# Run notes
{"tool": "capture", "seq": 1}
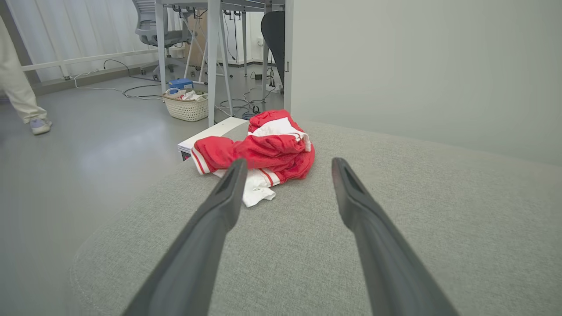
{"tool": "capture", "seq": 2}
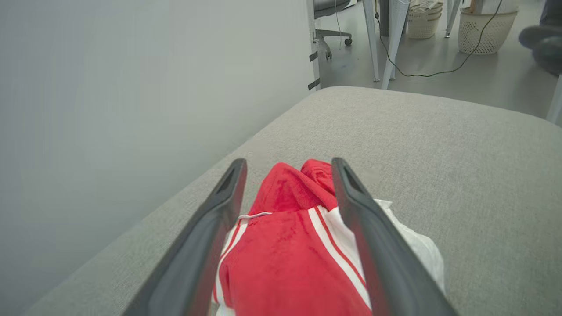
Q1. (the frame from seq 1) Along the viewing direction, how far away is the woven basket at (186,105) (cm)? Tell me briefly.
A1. Estimated at 135.1 cm.

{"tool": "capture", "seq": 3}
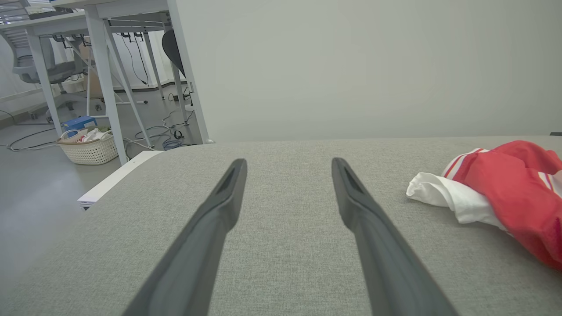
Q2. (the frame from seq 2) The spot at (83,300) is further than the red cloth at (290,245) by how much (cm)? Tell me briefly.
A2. by 4.0 cm

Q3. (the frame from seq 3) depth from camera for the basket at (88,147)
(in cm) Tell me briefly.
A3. Somewhere near 111.2 cm.

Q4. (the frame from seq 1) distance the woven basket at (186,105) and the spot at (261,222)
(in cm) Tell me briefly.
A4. I'd say 128.4 cm.

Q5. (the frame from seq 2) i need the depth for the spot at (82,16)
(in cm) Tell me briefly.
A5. Close to 32.6 cm.

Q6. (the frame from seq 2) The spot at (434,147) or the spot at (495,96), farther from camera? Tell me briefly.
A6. The spot at (495,96) is further away.

